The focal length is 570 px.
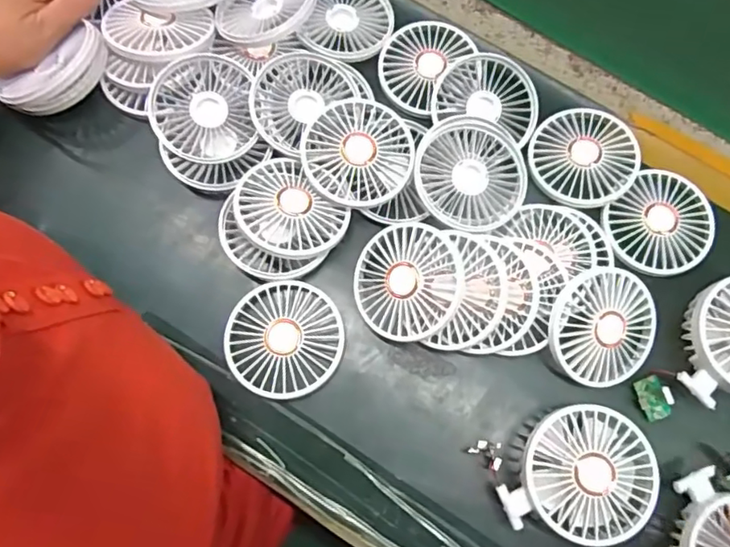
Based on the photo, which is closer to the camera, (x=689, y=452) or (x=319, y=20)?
(x=689, y=452)

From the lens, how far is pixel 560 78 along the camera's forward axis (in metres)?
0.48

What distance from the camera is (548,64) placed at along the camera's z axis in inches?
19.18

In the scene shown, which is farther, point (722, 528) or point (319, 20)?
point (319, 20)

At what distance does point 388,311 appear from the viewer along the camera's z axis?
17.07 inches

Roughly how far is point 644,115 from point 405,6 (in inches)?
9.02

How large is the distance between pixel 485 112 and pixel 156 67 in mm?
271

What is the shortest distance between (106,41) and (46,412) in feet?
1.09

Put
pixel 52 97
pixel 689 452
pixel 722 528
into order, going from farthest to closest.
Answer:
pixel 52 97
pixel 689 452
pixel 722 528

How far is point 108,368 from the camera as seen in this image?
307 millimetres

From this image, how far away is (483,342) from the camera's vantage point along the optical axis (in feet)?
1.37

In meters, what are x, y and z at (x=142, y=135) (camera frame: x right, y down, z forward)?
(-0.188, -0.118, 0.497)

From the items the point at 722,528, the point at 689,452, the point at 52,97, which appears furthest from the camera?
the point at 52,97

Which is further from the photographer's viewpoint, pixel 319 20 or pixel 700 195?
pixel 319 20

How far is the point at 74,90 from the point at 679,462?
545 mm

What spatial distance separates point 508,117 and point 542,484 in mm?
290

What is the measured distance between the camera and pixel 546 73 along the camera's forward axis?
1.581 feet

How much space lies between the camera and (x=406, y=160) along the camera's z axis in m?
0.45

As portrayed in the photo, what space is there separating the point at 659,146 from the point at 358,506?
0.38m

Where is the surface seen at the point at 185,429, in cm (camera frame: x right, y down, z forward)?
(-10.1, 8.9, 33.2)

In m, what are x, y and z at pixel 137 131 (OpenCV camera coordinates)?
(-0.193, -0.121, 0.497)

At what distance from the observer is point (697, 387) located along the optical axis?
0.39 m

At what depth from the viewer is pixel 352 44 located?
0.50 meters
